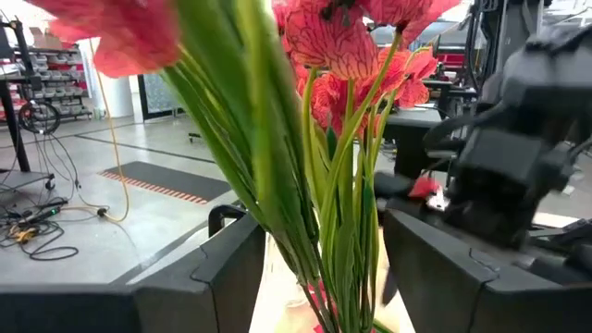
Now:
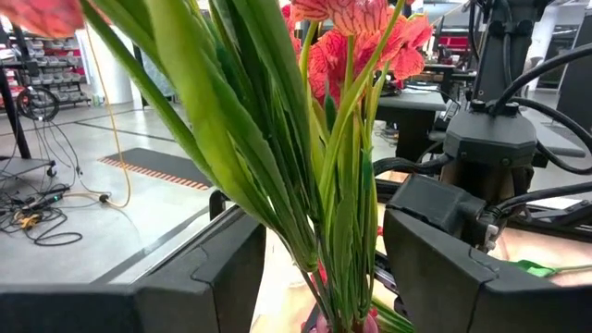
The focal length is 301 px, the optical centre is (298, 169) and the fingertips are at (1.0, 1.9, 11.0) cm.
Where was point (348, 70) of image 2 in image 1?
[348, 106]
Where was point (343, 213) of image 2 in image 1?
[344, 236]
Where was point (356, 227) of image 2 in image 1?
[358, 249]
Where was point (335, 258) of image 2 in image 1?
[336, 280]
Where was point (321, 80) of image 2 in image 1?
[325, 112]
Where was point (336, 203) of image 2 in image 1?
[337, 226]
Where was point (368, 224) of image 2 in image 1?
[370, 246]
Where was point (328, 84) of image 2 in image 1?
[331, 117]
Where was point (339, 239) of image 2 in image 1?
[341, 262]
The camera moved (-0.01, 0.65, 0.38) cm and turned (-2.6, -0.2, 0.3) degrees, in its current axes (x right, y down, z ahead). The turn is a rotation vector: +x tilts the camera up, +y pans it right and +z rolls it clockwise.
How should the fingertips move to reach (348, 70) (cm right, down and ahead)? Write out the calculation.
Match in image 1: (348, 106)
Lens distortion: small
Corrected for the turn = (348, 106) rotated by (2.6, 0.2, -0.3) degrees = (349, 91)
Disparity in y = 91 - 70 = 21 px
Pixels from centre = 91 - 169 = -78 px
Depth = (focal length * move down - pixels from centre * move ahead) / disparity = (301 * 0.65 - (-78) * 0.38) / 21 = (195.65 - (-29.64)) / 21 = 225.29 / 21 = 10.7 cm
Right of the camera = (x - centre x) * depth / focal length = (348 - 298) * 10.7 / 301 = 1.8 cm
Down from the camera = (y - centre y) * depth / focal length = (70 - 169) * 10.7 / 301 = -3.5 cm
Offset = (right, down, depth) - fingertips = (1.8, -3.5, 10.7) - (1.0, 1.9, 11.0) = (0.8, -5.4, -0.3) cm
Between the fingers? no
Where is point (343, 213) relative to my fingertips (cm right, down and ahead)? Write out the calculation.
Match in image 1: (344, 236)
Lens distortion: small
Corrected for the turn = (344, 236) rotated by (2.6, 0.2, -0.3) degrees = (345, 222)
Disparity in y = 222 - 213 = 9 px, too small to triangulate
Estimated depth ≈ 11.8 cm
Right of the camera = (x - centre x) * depth / focal length = (343 - 298) * 11.8 / 301 = 1.8 cm
Down from the camera = (y - centre y) * depth / focal length = (213 - 169) * 11.8 / 301 = 1.7 cm
Offset = (right, down, depth) - fingertips = (1.8, 1.7, 11.8) - (1.0, 1.9, 11.0) = (0.8, -0.2, 0.8) cm
Between the fingers? maybe
